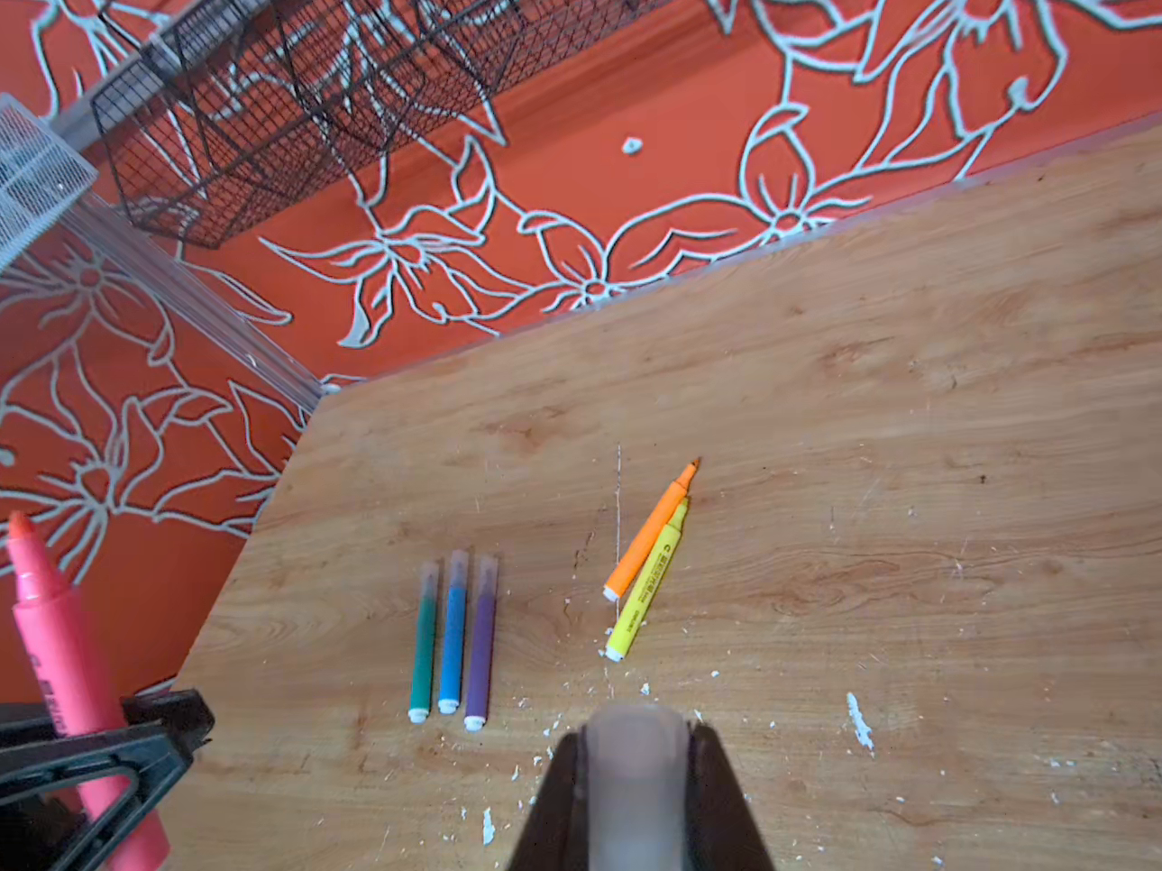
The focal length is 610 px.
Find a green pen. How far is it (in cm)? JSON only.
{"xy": [425, 648], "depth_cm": 51.1}
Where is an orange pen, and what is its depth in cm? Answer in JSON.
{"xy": [645, 544], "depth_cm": 46.5}
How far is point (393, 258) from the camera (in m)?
0.731
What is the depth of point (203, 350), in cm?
81.7
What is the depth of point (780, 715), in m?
0.362
